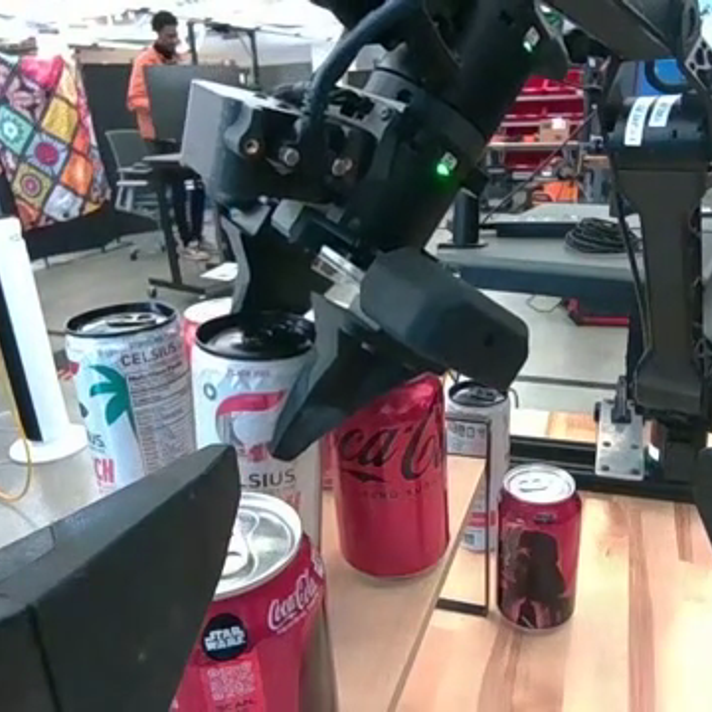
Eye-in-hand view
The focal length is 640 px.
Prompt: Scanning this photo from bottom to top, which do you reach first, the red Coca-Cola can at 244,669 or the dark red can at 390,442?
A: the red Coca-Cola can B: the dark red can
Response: A: the red Coca-Cola can

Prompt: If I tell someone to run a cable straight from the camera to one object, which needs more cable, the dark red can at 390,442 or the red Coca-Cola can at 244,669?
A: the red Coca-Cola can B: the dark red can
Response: B: the dark red can

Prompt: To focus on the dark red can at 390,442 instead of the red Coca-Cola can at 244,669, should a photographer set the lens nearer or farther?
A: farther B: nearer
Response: A: farther

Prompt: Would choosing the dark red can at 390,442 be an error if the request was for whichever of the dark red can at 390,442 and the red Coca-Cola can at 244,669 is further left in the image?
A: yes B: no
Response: A: yes

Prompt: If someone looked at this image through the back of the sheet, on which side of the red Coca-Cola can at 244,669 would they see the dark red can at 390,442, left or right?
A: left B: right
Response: A: left

